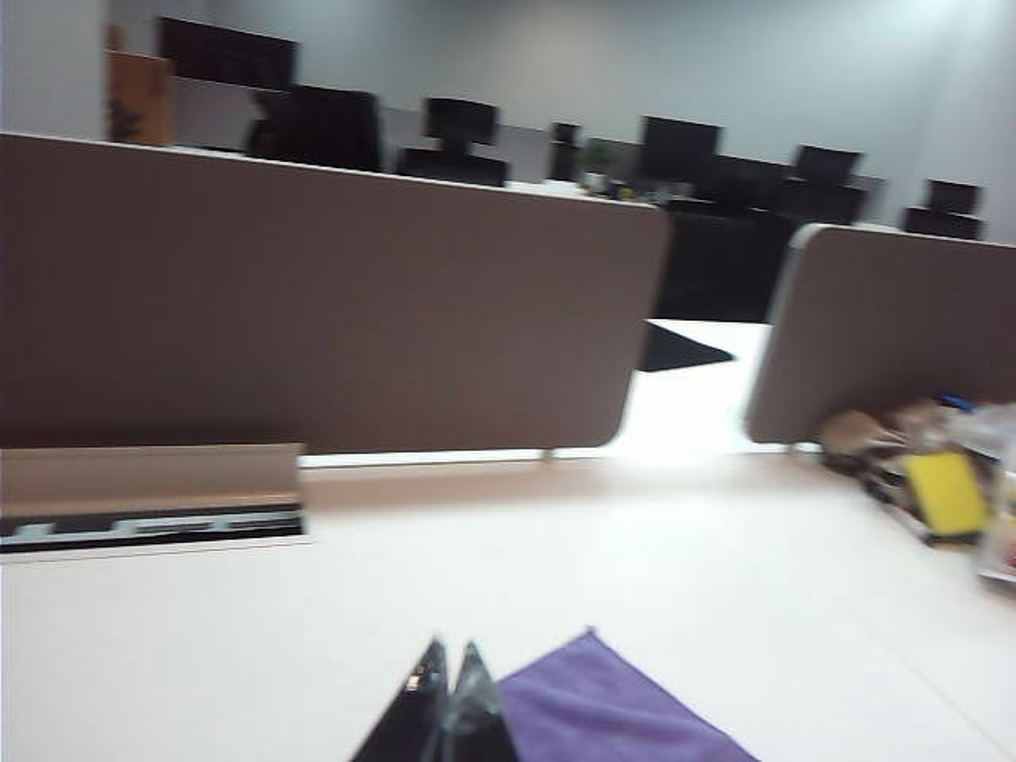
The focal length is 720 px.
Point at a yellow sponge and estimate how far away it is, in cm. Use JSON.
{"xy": [943, 483], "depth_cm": 91.6}
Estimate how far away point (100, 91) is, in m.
2.225
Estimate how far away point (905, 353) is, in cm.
106.1
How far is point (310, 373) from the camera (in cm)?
79.4
